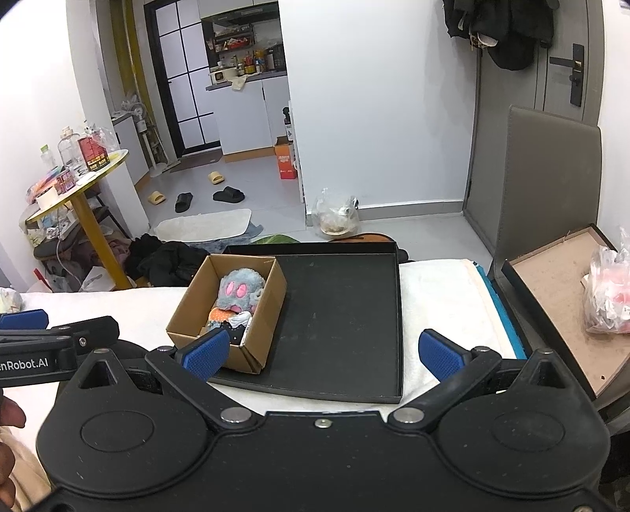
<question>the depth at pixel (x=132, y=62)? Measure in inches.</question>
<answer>78 in.</answer>
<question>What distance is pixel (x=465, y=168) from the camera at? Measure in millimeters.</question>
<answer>1382 mm.</answer>
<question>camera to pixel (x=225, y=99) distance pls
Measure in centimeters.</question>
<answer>209 cm.</answer>
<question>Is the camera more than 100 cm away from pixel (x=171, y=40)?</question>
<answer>Yes.</answer>
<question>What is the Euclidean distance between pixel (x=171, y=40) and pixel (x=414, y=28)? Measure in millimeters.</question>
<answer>2501 mm.</answer>
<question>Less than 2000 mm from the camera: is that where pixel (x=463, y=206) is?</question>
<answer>Yes.</answer>
